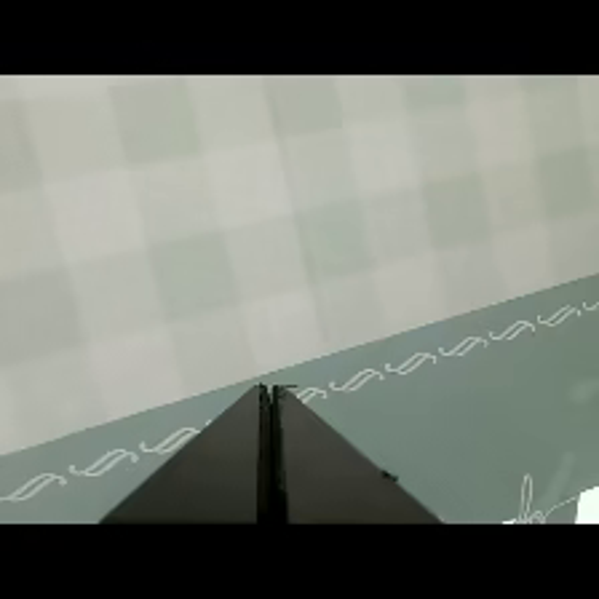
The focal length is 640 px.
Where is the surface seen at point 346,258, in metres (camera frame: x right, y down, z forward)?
(0.036, -0.028, 0.347)

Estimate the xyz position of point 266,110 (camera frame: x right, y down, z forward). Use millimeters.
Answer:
(-6, -102, 328)

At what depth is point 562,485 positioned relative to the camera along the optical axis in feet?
1.301

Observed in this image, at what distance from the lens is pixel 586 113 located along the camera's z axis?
15.47 inches

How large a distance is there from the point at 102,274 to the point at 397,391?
0.171 meters

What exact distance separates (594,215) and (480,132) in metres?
0.096

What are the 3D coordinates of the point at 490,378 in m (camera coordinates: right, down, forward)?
(0.125, 0.040, 0.379)

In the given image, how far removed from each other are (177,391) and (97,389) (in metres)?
0.039

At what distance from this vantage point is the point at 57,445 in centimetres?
30.3

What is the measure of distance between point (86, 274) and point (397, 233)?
0.546 ft

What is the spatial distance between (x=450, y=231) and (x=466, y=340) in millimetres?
64

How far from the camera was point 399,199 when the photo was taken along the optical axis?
355mm

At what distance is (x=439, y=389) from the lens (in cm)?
36.8

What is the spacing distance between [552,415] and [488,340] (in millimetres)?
66

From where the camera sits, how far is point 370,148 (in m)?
0.348

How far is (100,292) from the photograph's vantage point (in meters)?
0.307

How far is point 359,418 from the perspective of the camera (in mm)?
353

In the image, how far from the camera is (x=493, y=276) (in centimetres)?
37.7
